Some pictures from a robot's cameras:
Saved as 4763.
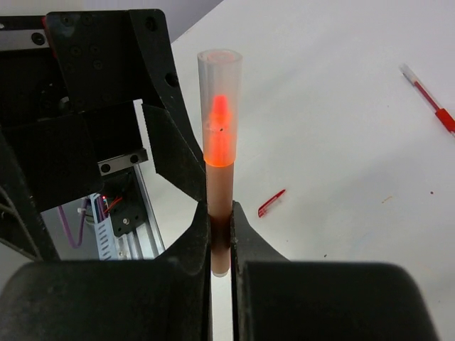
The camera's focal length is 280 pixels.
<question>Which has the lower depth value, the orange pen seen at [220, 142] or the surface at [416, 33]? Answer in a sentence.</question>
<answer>Depth-wise, of the orange pen seen at [220, 142] and the surface at [416, 33], the nearer is the orange pen seen at [220, 142].</answer>
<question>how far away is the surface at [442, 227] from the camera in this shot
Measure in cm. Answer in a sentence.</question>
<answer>The surface at [442, 227] appears at a camera distance of 29.2 centimeters.</answer>
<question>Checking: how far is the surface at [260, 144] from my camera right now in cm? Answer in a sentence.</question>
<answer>The surface at [260, 144] has a depth from the camera of 42.6 centimeters.</answer>
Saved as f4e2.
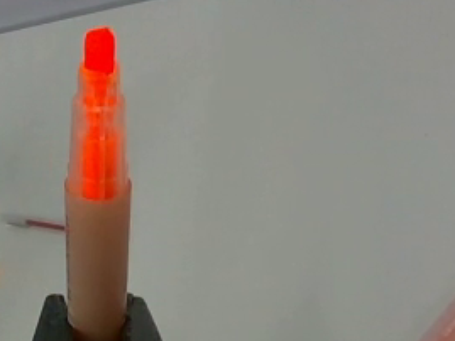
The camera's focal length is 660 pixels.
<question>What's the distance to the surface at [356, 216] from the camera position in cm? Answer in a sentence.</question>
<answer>The range from the camera to the surface at [356, 216] is 44.4 centimeters.</answer>
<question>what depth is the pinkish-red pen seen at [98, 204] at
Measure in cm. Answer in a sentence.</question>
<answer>The z-distance from the camera to the pinkish-red pen seen at [98, 204] is 10.3 centimeters.</answer>
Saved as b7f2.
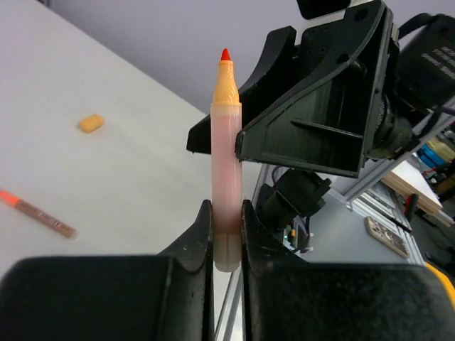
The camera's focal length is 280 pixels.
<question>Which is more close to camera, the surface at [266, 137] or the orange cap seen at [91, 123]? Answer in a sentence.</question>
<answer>Comparing the surface at [266, 137] with the orange cap seen at [91, 123], the nearer to the camera is the surface at [266, 137].</answer>
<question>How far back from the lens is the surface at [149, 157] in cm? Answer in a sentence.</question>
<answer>The range from the camera to the surface at [149, 157] is 52.6 centimeters.</answer>
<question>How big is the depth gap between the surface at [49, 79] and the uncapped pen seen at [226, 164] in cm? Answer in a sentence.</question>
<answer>The depth gap between the uncapped pen seen at [226, 164] and the farther surface at [49, 79] is 39.9 centimeters.</answer>
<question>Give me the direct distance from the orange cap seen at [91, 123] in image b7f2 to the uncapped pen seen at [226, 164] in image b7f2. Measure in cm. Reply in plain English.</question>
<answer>Straight-line distance, the orange cap seen at [91, 123] in image b7f2 to the uncapped pen seen at [226, 164] in image b7f2: 44.2 centimeters.</answer>
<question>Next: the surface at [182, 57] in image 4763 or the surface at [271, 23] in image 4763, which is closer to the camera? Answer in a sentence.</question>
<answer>Between the surface at [182, 57] in image 4763 and the surface at [271, 23] in image 4763, the lens is nearest to the surface at [271, 23] in image 4763.</answer>
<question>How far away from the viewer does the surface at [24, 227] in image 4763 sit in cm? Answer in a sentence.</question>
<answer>The depth of the surface at [24, 227] in image 4763 is 10.2 centimeters.</answer>
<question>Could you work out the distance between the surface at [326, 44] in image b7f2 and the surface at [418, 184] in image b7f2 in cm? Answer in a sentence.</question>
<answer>The vector from the surface at [326, 44] in image b7f2 to the surface at [418, 184] in image b7f2 has a length of 112.3 centimeters.</answer>
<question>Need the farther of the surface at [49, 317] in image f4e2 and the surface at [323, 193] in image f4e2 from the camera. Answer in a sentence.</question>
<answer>Of the surface at [49, 317] in image f4e2 and the surface at [323, 193] in image f4e2, the one farther from the camera is the surface at [323, 193] in image f4e2.</answer>
